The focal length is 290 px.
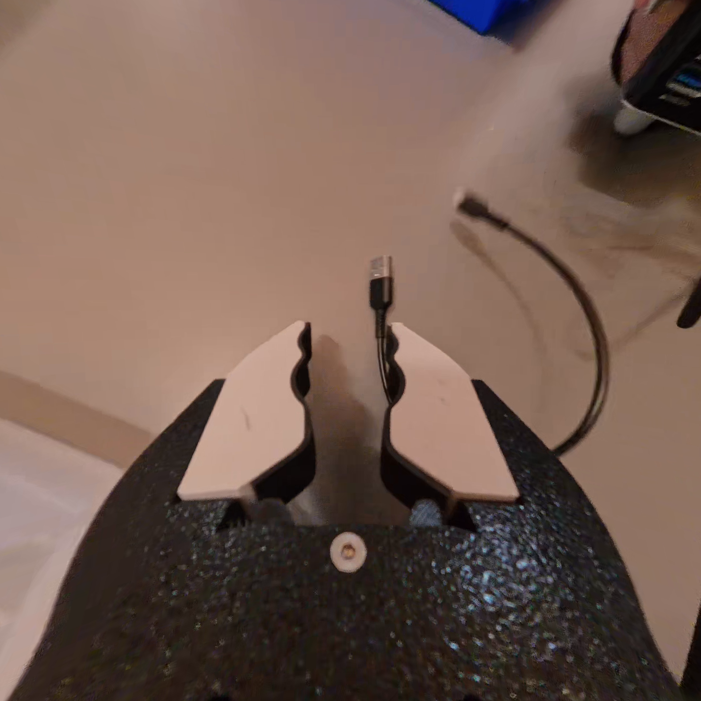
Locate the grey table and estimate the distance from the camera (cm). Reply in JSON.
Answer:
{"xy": [190, 190], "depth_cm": 17.9}

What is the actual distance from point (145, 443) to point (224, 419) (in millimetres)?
107

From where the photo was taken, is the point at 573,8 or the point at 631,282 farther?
the point at 573,8

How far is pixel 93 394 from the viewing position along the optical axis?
0.155 m

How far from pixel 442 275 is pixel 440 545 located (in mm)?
154

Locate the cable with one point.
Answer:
(600, 342)

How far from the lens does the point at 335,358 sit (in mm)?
165

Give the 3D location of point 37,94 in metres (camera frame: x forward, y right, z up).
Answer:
(0.186, -0.198, 0.162)

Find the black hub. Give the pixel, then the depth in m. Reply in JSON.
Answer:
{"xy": [667, 76], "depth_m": 0.128}

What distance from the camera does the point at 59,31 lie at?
19.5 cm

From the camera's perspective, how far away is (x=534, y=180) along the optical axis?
19.2 centimetres

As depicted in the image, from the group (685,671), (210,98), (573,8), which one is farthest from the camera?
(573,8)

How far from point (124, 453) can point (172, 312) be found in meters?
0.077

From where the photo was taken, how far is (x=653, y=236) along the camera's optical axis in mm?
188

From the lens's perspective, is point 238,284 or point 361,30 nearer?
point 238,284

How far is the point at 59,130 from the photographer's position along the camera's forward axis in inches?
7.16

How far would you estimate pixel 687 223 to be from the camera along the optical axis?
0.626 ft

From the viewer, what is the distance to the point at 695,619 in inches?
5.75

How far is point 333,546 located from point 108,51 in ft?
1.031

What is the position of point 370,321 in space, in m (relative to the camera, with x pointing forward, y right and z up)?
(0.169, 0.011, 0.017)
